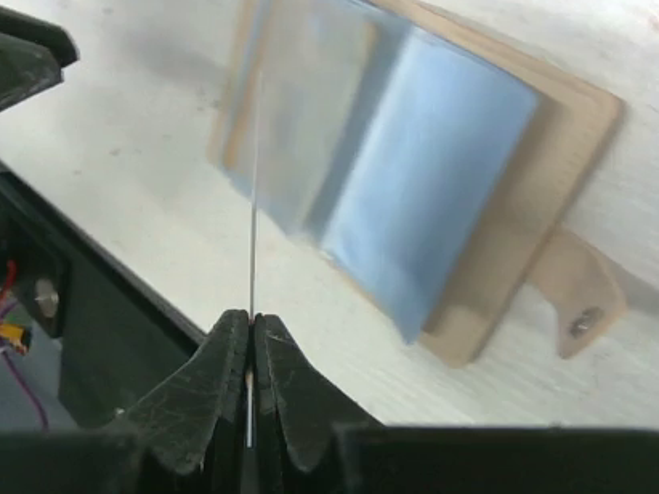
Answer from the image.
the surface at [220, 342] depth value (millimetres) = 116
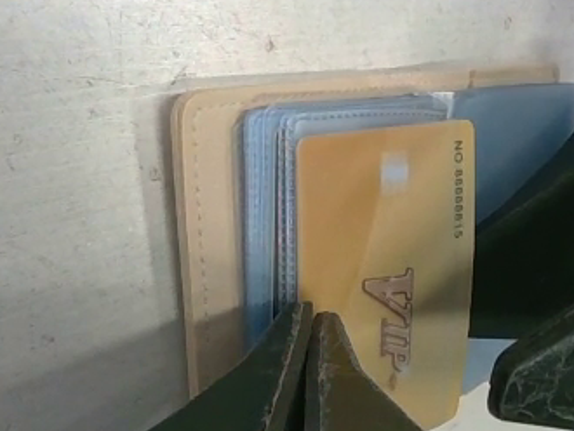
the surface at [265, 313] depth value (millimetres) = 150
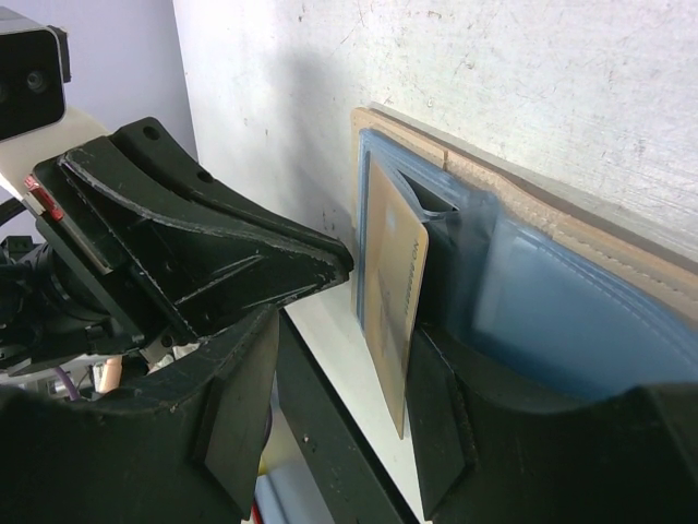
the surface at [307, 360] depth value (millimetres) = 332
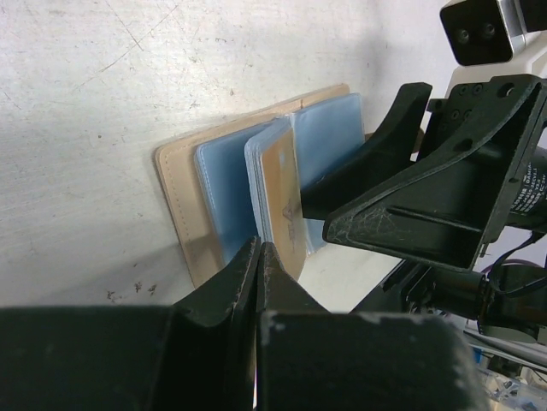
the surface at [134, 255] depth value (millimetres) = 142
